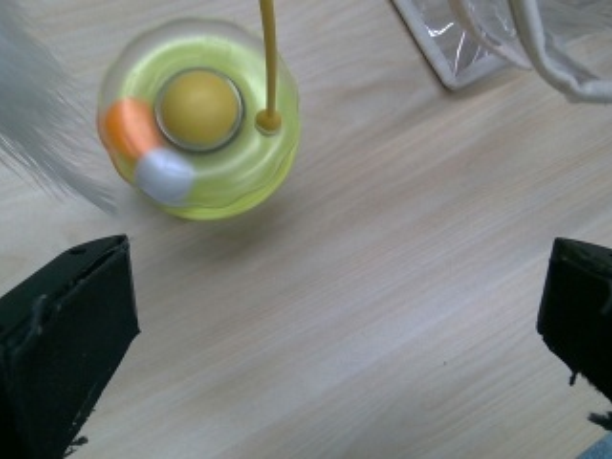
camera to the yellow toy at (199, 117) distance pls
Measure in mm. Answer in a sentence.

The depth of the yellow toy at (199, 117) is 165 mm.

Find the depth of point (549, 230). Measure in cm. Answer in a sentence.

From where the picture was taken, point (549, 230) is about 26.4 cm away.

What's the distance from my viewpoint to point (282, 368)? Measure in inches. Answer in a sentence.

The camera is separated from point (282, 368) by 8.7 in.

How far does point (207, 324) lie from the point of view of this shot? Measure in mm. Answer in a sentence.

The estimated depth of point (207, 324) from the camera is 216 mm.

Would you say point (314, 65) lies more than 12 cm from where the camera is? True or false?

true

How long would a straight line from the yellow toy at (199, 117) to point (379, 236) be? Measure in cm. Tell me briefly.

Straight-line distance, the yellow toy at (199, 117) to point (379, 236): 12.4 cm.

